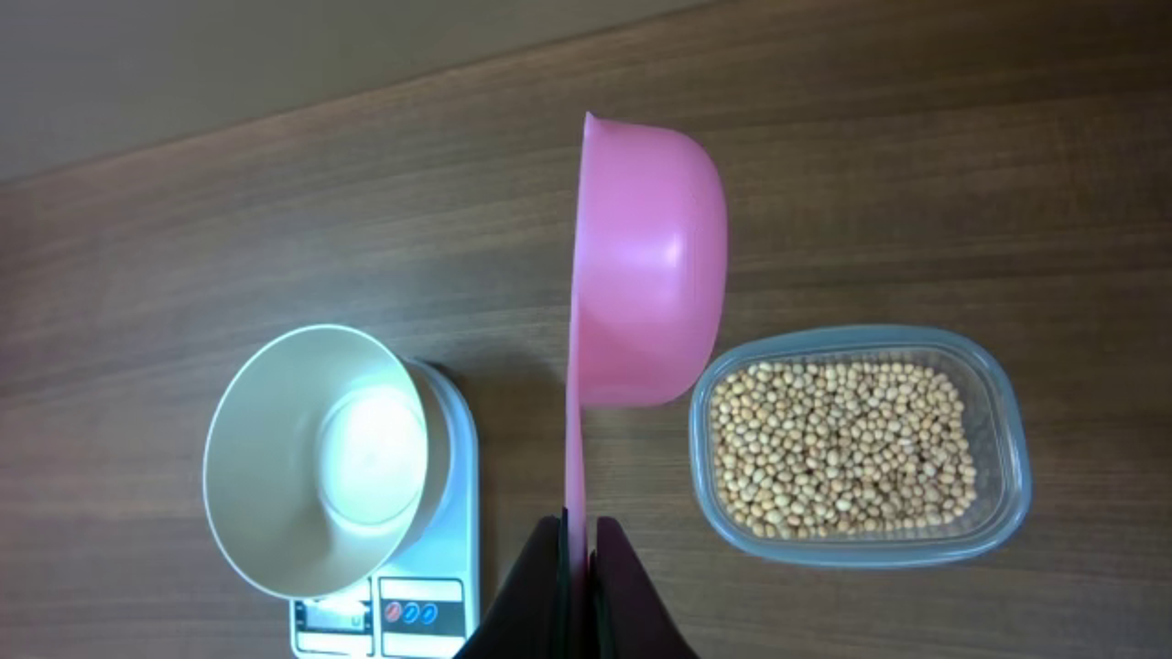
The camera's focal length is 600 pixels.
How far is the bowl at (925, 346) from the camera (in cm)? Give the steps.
True size ≈ 12.2 cm
Opposite edges: (860, 326), (860, 566)
Apparent size = 566 - 326 = 240 px
Distance from the camera = focal length × true size / apparent size = 600 × 12.2 / 240 = 30.5 cm
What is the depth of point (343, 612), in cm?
42.7
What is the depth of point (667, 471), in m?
0.40
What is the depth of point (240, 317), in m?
0.54
